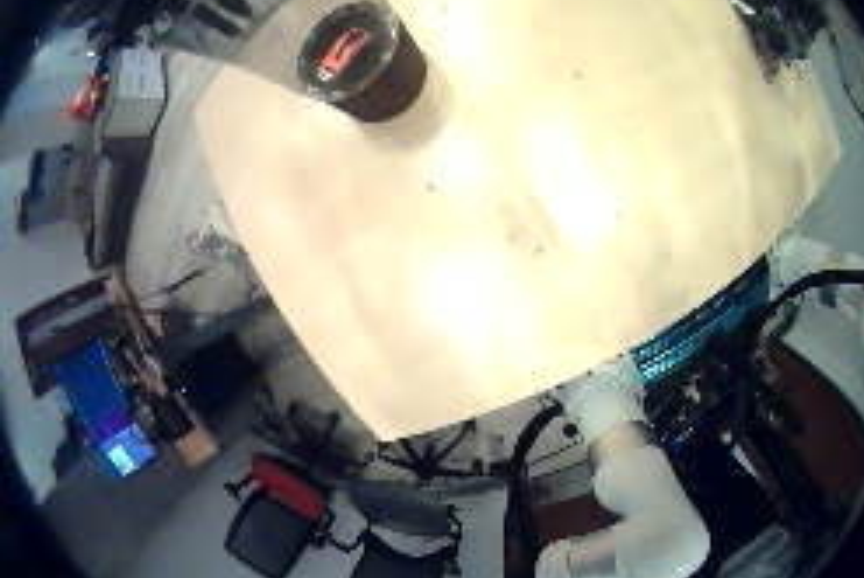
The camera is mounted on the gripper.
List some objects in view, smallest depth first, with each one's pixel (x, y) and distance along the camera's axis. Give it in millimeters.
1. red object: [341, 54]; 150 mm
2. dark round container: [362, 61]; 168 mm

